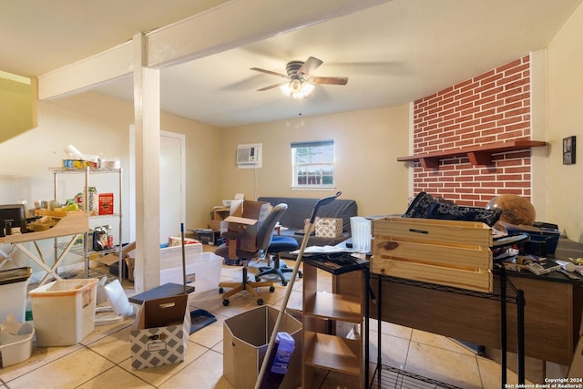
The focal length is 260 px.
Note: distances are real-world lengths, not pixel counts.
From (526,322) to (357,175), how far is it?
3403 millimetres

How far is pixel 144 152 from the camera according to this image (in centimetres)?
217

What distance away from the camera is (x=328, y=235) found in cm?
383

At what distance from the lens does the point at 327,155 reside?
15.5 feet

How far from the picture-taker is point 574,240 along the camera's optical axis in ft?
6.28

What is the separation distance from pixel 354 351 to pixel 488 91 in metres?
3.05

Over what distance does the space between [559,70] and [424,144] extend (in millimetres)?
1680

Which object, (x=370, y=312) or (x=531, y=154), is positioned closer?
(x=370, y=312)

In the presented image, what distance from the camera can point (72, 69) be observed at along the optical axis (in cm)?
273

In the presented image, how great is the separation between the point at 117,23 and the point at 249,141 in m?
3.39

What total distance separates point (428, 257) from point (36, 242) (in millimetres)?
4095

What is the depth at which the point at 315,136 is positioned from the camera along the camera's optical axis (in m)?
4.73

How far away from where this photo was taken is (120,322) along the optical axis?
2123 mm

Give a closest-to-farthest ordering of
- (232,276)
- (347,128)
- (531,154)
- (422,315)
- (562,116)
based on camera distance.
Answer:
(422,315) → (562,116) → (531,154) → (232,276) → (347,128)

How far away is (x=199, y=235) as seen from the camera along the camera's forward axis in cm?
495

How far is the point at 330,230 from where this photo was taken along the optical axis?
151 inches

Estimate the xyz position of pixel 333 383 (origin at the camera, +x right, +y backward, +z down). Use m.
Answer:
(0.24, -1.50, 1.08)

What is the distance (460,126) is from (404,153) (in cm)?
91

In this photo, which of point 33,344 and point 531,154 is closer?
point 33,344

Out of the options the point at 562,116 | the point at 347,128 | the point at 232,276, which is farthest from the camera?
the point at 347,128

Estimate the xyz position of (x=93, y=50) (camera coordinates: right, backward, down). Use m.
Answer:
(-1.85, -2.46, -1.35)

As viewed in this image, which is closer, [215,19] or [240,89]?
[215,19]

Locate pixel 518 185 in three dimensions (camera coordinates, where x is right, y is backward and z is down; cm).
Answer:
(226, -261, -9)
